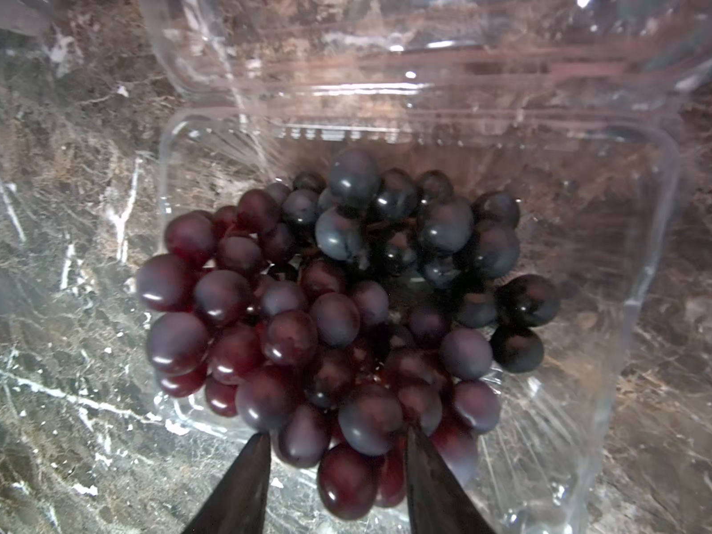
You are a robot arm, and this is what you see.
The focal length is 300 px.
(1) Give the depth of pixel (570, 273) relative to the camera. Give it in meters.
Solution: The camera is 0.140 m from pixel (570, 273).
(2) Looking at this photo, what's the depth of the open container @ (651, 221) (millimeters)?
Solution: Roughly 131 mm.
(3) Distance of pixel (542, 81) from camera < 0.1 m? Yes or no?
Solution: no
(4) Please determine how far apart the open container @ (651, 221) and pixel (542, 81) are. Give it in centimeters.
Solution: roughly 7.0 cm
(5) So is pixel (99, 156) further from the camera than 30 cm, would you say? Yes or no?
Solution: no
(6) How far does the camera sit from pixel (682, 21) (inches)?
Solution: 4.9 in, roughly.
